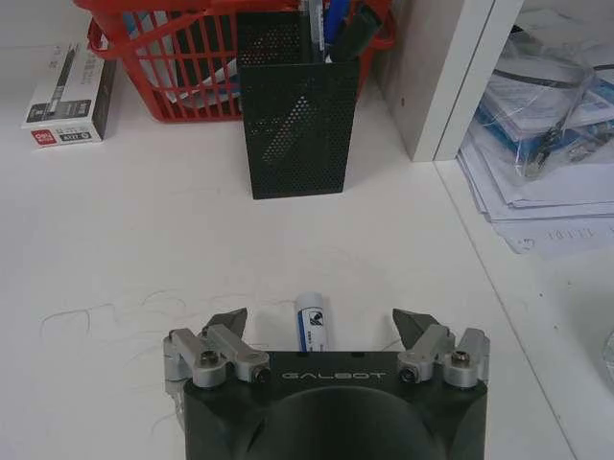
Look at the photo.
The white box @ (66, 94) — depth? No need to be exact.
It's about 0.34 m away.
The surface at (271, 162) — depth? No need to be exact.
It's about 0.26 m away.
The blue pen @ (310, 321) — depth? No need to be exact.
It's about 0.22 m away.
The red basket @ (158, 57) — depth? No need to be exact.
It's about 0.28 m away.
